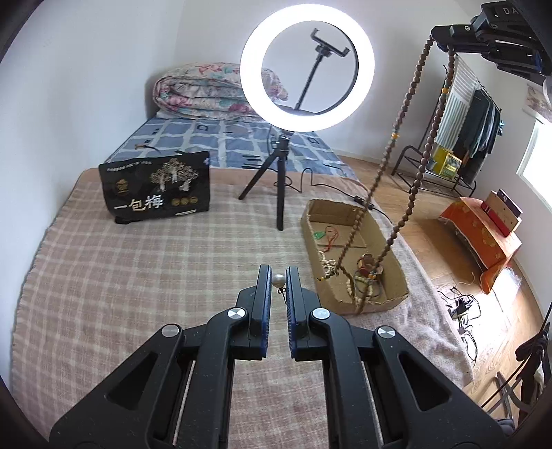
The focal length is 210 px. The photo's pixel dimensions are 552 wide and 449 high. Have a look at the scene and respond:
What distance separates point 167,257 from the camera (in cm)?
35.6

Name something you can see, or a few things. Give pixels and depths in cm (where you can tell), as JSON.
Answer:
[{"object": "cardboard box", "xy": [397, 276], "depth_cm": 37.0}, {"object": "small pearl bead", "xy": [278, 280]}, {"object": "checked blanket", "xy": [138, 294], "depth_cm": 28.3}, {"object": "pale bead bracelet", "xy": [328, 268]}, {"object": "black printed bag", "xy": [155, 190], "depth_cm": 38.7}, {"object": "lit ring light", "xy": [307, 66]}]

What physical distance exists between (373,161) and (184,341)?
2372mm

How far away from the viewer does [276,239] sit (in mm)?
455

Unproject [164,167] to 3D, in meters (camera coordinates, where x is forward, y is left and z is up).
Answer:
(0.364, 0.219, 0.097)

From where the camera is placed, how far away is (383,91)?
5.052 ft

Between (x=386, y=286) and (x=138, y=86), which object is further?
(x=138, y=86)

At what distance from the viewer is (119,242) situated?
344mm

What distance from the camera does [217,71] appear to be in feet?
2.91

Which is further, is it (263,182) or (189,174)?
(263,182)

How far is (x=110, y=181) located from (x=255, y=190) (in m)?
0.38

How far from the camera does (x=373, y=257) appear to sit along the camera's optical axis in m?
0.45

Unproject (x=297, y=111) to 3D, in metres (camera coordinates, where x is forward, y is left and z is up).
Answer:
(0.373, -0.041, 0.205)

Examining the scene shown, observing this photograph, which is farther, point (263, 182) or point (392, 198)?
point (392, 198)

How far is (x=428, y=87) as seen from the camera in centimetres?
148.6

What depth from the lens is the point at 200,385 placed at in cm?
4.0

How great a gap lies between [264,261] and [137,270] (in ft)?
0.80

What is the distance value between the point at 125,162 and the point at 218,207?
0.805 ft
